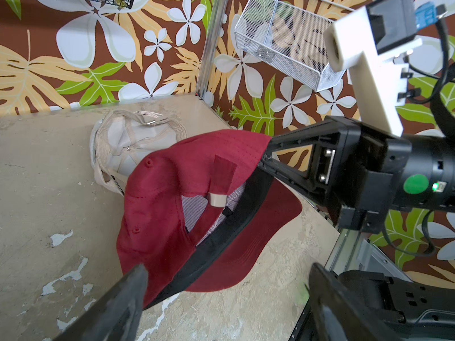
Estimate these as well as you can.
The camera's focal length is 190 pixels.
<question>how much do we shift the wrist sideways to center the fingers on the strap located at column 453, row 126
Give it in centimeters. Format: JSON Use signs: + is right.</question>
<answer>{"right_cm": 16.9}</answer>
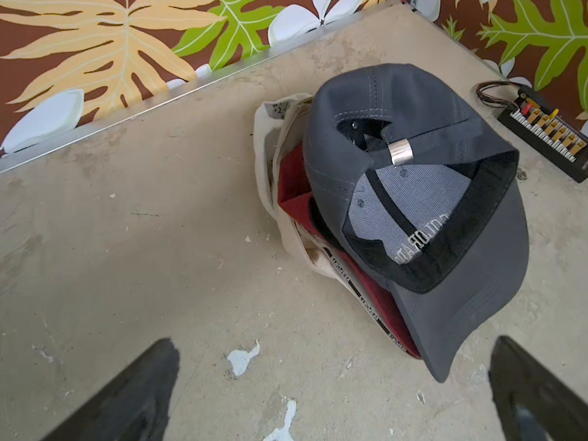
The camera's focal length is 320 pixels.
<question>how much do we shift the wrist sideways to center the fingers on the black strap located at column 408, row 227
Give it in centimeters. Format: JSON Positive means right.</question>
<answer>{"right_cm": 7.1}</answer>
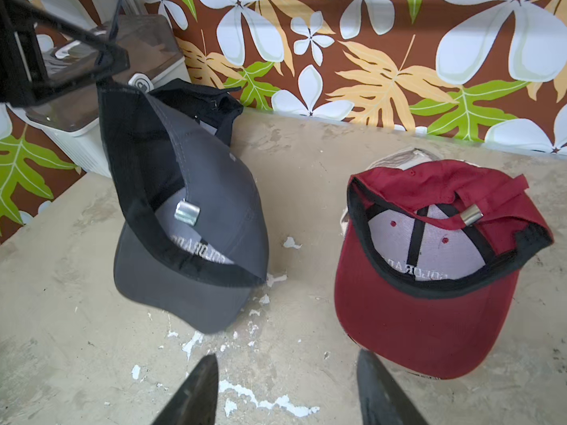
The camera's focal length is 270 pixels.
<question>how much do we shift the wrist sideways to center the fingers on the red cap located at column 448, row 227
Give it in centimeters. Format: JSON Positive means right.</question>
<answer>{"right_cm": 19.6}</answer>
